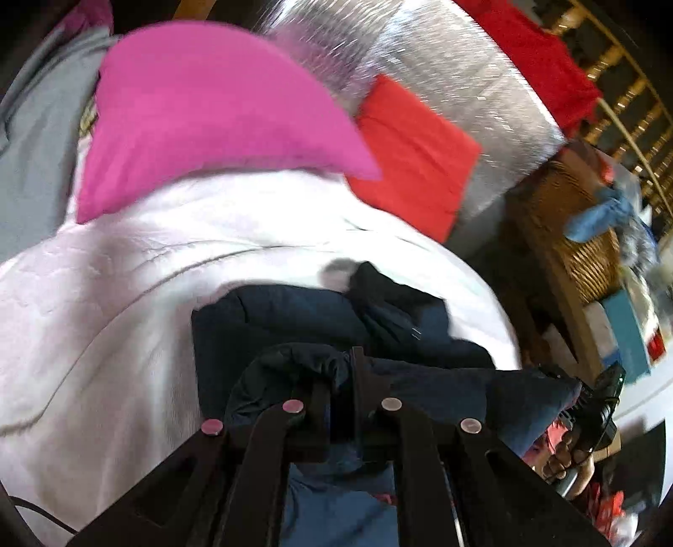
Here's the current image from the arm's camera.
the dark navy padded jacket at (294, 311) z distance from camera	222mm
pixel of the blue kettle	blue kettle not visible
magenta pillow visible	yes
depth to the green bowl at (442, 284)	green bowl not found
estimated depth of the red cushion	575mm
